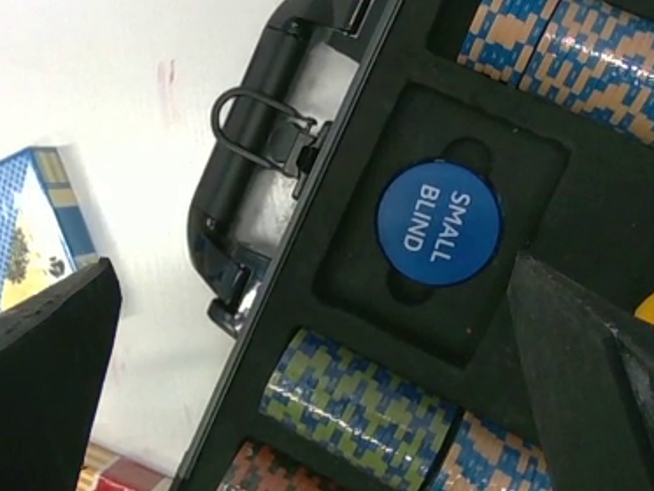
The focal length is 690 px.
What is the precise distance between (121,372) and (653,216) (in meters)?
0.256

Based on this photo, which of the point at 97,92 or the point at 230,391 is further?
the point at 97,92

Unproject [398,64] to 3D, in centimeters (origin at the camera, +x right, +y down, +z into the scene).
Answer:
(2.7, -6.8, 25.4)

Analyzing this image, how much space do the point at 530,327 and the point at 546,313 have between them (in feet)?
0.039

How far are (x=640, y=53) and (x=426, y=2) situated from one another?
0.078m

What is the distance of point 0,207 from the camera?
1.096 feet

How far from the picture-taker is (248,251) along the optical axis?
0.285 m

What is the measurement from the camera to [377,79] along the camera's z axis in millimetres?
257

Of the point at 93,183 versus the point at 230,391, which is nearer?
the point at 230,391

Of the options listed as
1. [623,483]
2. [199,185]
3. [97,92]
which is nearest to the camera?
[623,483]

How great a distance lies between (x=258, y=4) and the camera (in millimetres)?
316

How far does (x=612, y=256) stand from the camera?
0.801ft

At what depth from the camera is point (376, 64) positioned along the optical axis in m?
0.256

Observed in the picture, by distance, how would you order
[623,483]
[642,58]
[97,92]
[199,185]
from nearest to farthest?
[623,483]
[642,58]
[199,185]
[97,92]

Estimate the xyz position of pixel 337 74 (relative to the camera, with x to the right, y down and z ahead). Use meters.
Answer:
(0.005, -0.077, 0.306)

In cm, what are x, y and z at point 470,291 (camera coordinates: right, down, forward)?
(5.6, 1.8, 26.9)

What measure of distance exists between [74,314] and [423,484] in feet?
0.562

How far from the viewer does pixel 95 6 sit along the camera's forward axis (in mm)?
334

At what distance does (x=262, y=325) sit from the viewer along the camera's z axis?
0.910ft

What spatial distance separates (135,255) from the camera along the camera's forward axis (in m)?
0.344

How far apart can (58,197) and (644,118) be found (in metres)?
0.262

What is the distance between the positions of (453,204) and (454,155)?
0.019 meters

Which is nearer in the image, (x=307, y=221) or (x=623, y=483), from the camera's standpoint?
(x=623, y=483)
